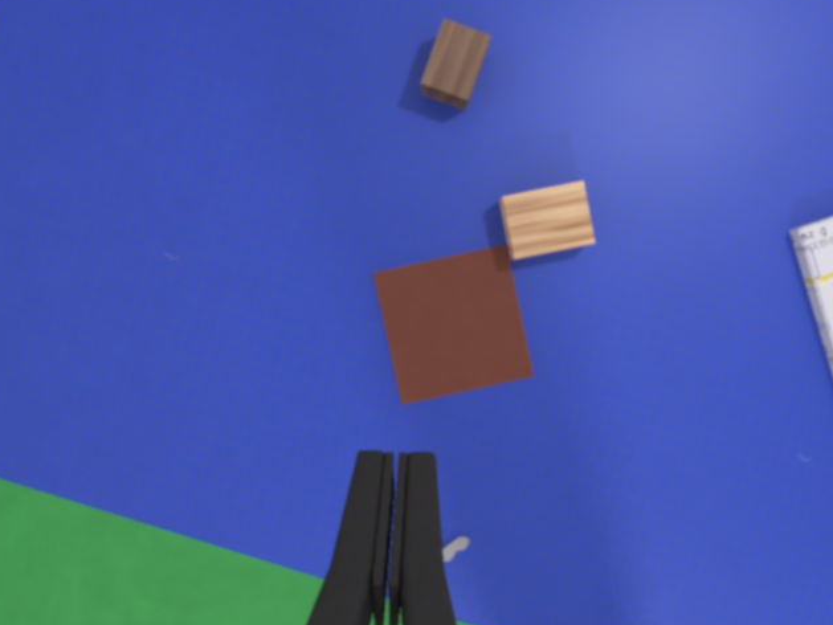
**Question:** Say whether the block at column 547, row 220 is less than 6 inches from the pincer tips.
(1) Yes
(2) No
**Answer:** 2

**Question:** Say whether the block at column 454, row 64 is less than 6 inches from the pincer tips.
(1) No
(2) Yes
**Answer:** 1

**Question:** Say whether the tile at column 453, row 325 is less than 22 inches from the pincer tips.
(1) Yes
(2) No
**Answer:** 1

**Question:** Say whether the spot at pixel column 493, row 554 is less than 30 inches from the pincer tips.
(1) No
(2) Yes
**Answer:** 2

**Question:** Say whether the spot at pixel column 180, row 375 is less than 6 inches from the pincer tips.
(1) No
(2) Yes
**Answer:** 1

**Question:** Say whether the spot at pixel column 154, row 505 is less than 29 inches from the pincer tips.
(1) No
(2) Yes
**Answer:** 2

